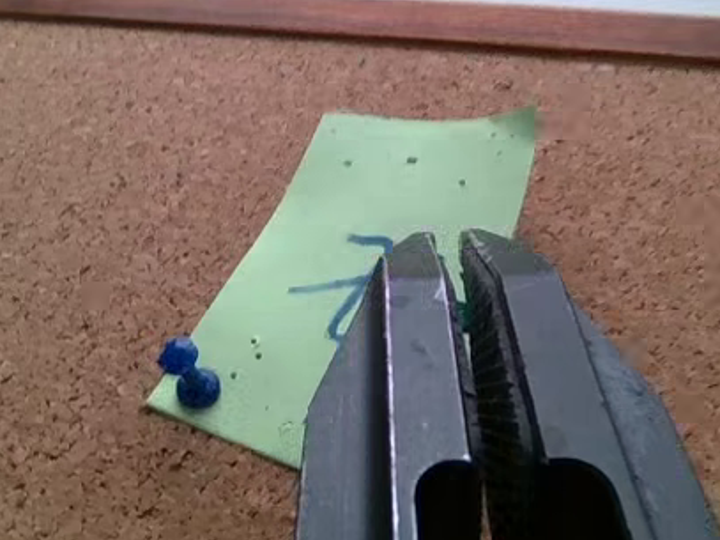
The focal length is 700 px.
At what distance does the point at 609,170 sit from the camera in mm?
140

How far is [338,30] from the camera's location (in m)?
0.18

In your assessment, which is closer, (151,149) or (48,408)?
(48,408)

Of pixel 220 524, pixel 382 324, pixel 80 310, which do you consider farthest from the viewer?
pixel 80 310

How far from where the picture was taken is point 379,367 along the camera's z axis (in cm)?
7.0

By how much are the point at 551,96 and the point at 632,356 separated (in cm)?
7.0

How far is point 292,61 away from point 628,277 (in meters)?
0.10

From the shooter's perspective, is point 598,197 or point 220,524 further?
point 598,197

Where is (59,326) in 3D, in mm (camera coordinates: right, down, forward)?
(-56, 10, 129)

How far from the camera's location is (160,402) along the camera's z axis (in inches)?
4.60

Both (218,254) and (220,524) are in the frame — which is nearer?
(220,524)

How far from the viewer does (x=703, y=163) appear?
0.14m

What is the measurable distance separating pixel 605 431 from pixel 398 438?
0.060 ft

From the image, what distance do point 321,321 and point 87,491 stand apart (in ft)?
0.15

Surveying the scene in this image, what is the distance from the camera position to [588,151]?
145 millimetres

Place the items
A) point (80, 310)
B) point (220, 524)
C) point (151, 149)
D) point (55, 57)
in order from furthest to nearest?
point (55, 57), point (151, 149), point (80, 310), point (220, 524)

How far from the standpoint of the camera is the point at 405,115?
159 mm

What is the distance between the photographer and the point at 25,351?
12.6 centimetres

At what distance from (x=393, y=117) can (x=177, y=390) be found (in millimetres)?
79

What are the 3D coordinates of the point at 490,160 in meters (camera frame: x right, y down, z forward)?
(0.027, -0.023, 0.144)

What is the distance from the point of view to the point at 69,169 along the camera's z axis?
0.16 metres

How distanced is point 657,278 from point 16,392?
113 millimetres

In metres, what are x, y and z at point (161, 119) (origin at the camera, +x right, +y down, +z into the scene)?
(-0.048, -0.036, 0.166)
